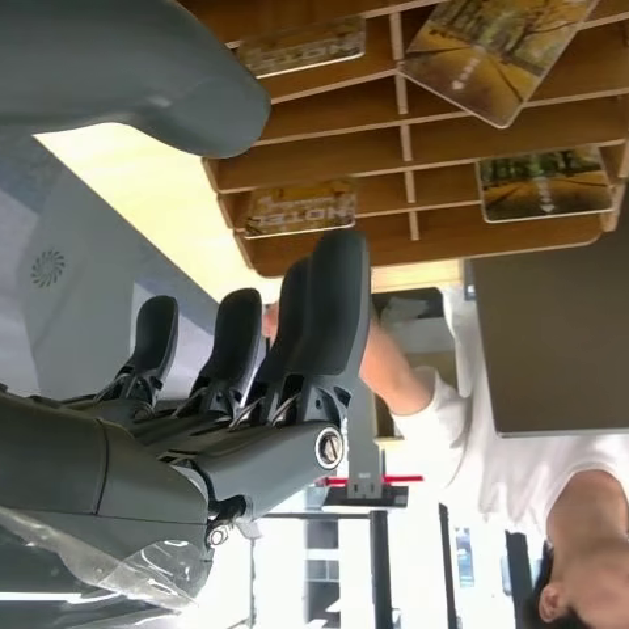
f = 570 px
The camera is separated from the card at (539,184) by 0.256 m.
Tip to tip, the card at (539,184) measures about 0.054 m.
